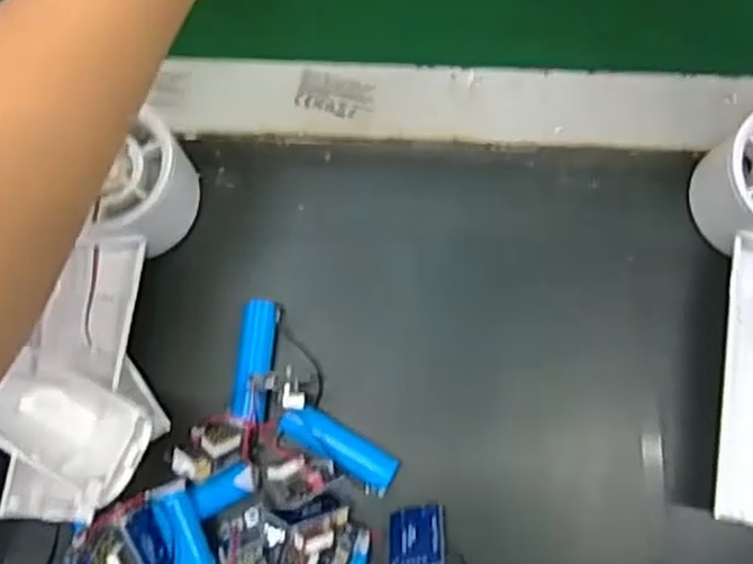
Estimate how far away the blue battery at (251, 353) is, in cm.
32.3
